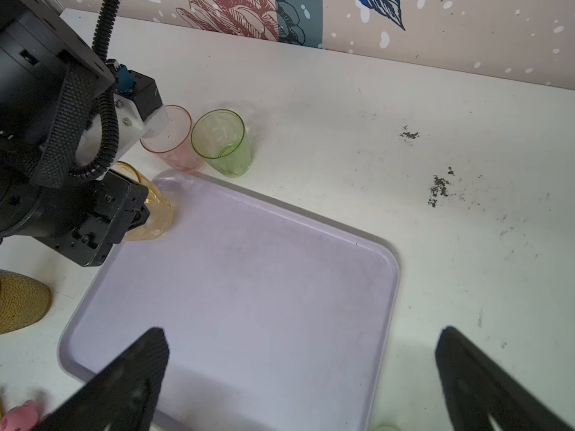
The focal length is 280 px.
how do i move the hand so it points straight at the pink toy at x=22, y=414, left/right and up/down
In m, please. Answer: 0.313 left and 0.270 down
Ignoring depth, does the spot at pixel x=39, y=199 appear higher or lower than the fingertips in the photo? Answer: higher
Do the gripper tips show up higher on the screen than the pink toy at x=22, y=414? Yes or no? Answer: yes
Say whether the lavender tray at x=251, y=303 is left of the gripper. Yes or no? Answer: yes
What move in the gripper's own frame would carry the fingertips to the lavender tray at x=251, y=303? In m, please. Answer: 0.063 left, 0.203 down and 0.193 forward
